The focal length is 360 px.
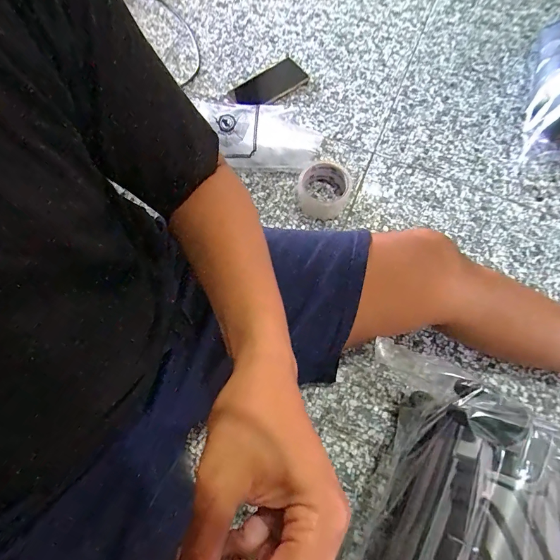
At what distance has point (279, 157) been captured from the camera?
25.96 inches

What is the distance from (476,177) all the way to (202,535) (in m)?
0.718

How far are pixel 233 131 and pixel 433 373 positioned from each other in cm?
53.7

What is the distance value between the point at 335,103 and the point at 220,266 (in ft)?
1.916

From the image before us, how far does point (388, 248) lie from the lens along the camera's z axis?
1.545 feet

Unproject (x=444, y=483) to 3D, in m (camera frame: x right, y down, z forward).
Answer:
(0.179, 0.222, 0.396)

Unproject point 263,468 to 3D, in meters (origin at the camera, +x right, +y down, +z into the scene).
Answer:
(-0.008, 0.094, 0.181)

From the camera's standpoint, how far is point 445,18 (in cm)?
75.9

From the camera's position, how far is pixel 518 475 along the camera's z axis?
34.0 cm

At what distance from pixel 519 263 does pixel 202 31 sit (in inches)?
32.72

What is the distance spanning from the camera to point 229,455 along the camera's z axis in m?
0.188

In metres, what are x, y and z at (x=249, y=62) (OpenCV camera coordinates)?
(-0.066, -0.476, 0.795)

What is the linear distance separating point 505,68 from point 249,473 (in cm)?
93.4

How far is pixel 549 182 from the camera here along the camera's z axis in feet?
2.222

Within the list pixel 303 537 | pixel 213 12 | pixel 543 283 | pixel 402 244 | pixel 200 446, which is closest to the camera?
pixel 303 537

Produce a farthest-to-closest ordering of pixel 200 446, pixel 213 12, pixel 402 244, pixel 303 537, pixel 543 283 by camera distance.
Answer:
pixel 213 12, pixel 543 283, pixel 402 244, pixel 200 446, pixel 303 537

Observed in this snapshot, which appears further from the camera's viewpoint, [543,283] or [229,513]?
[543,283]

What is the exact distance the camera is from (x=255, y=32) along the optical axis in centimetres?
82.1

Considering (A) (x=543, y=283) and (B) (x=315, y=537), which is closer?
(B) (x=315, y=537)

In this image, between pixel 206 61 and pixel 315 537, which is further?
pixel 206 61

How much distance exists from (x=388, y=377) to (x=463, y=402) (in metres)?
0.190

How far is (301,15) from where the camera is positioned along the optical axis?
2.770ft

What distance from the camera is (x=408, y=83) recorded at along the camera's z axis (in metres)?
0.756
